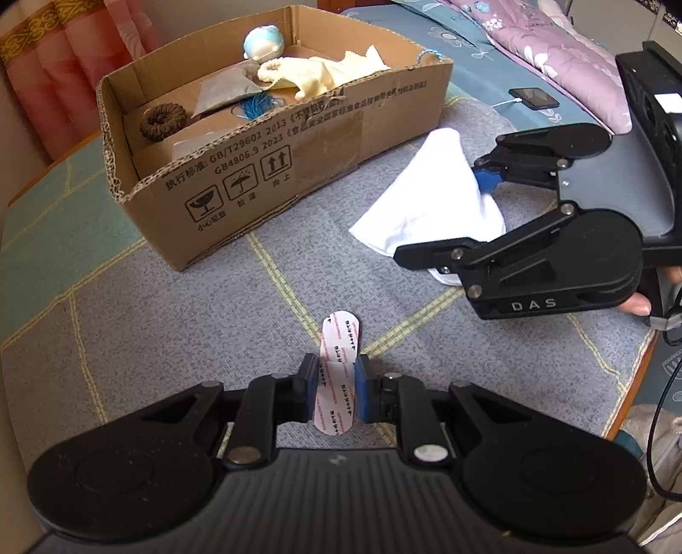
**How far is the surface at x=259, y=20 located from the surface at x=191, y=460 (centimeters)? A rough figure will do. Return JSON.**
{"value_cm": 43}

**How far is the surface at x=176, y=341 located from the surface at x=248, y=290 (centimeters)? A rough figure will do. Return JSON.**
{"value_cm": 6}

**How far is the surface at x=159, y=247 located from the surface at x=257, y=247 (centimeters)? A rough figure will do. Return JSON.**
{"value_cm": 6}

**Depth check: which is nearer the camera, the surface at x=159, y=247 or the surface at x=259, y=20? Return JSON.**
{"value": "surface at x=159, y=247"}

